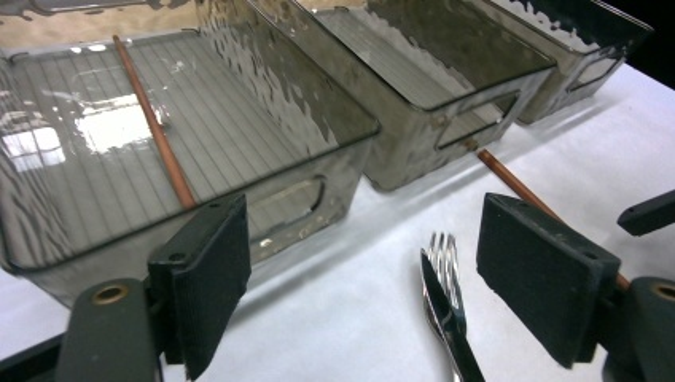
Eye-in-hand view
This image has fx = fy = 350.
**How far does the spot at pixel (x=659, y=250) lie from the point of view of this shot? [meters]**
0.259m

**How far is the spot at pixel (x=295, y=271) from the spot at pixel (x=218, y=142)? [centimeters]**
11.4cm

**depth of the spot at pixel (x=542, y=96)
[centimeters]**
30.9cm

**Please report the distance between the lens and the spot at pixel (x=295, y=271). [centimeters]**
20.0cm

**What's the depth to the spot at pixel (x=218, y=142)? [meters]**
0.250m

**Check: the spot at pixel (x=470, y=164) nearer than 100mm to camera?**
no

